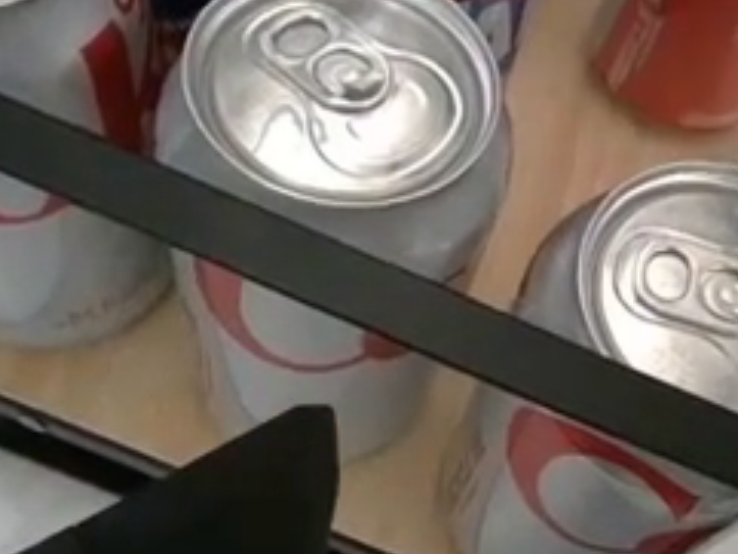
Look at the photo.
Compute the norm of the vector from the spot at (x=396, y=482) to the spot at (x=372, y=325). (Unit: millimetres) 134 mm
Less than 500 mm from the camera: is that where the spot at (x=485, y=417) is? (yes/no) yes
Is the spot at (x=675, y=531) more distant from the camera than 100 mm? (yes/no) yes
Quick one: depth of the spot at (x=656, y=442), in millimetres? 133 mm
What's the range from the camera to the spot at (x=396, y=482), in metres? 0.265 m
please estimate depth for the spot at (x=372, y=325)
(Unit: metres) 0.139 m
